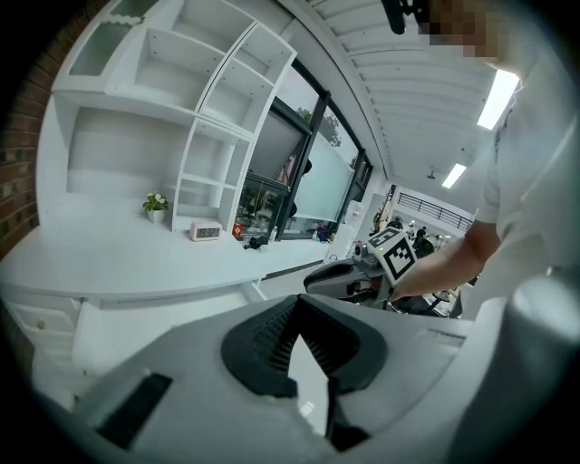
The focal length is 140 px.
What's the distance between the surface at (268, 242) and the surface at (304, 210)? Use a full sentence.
The surface at (268, 242) and the surface at (304, 210) sit about 0.78 m from each other.
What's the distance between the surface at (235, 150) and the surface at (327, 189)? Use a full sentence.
The surface at (235, 150) and the surface at (327, 189) sit about 1.89 m from each other.
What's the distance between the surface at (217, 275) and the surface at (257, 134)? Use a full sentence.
The surface at (217, 275) and the surface at (257, 134) sit about 0.66 m from each other.
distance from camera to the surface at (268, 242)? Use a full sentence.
In this image, the depth of the surface at (268, 242) is roughly 1.72 m.
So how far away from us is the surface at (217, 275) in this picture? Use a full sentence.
The surface at (217, 275) sits 0.39 m from the camera.
